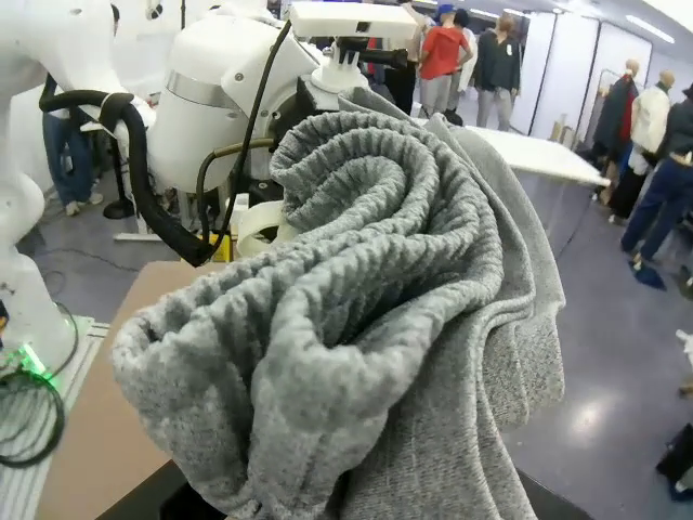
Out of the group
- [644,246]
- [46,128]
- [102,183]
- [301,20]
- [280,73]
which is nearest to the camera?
[301,20]

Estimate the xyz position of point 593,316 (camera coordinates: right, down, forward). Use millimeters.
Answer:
(1507, 277, 2064)

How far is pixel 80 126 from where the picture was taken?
2.070 meters

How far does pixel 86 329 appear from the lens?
78.7 cm

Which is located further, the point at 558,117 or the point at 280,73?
the point at 558,117

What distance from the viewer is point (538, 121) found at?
4984 mm

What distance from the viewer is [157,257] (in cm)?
228.1

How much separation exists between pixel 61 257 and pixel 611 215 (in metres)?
4.788

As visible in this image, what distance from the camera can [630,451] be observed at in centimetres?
131.7

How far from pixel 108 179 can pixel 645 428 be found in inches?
168.09

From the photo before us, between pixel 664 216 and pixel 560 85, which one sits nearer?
pixel 664 216

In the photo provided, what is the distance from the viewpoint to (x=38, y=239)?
7.595 ft

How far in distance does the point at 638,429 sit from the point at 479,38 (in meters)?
3.876

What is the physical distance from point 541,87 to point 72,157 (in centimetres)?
580.0

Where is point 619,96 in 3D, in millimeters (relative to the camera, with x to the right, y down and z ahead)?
(2582, -1649, 2816)

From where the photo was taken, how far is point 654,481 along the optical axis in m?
1.170

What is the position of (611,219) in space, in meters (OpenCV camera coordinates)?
(2.613, -0.514, 3.254)

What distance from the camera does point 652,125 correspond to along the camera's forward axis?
7.811 feet

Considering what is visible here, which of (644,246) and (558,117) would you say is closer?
(644,246)

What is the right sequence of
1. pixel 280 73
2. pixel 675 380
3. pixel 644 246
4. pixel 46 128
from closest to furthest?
pixel 280 73
pixel 675 380
pixel 46 128
pixel 644 246

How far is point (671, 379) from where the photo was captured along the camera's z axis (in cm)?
163.0

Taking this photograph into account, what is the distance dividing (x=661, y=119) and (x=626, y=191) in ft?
3.065

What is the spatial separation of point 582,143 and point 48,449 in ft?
17.381
